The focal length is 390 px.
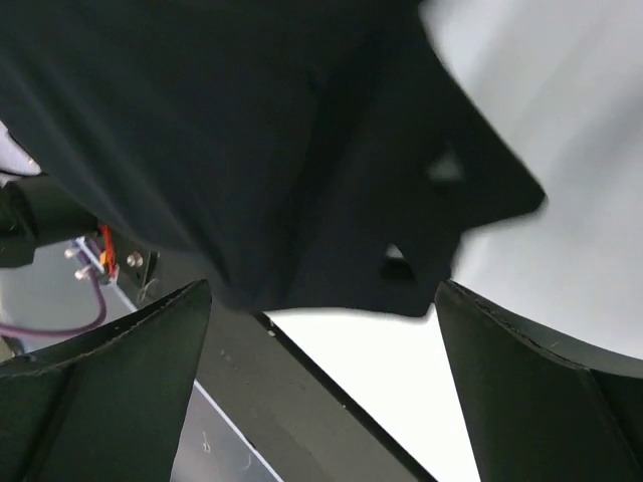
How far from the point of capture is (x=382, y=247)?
230 mm

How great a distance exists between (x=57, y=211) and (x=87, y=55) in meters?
0.252

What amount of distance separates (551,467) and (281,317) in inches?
8.68

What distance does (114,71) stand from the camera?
0.142m

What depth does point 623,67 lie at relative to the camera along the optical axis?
142 millimetres

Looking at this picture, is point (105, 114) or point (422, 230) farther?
point (422, 230)

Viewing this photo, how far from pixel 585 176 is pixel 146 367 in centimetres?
17.4

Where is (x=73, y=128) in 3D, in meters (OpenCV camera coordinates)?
(-0.095, -0.042, 0.150)

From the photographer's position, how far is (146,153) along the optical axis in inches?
6.21

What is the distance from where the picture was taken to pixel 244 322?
12.08 inches

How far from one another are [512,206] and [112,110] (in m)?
0.173

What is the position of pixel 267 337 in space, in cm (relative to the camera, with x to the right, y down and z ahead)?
(-4.0, 7.6, 29.6)

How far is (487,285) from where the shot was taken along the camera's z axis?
0.192m

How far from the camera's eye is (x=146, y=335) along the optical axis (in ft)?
0.317

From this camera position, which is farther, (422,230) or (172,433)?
(422,230)

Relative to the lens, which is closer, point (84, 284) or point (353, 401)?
point (353, 401)

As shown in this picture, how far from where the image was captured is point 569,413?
0.219ft

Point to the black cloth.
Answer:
[252,132]
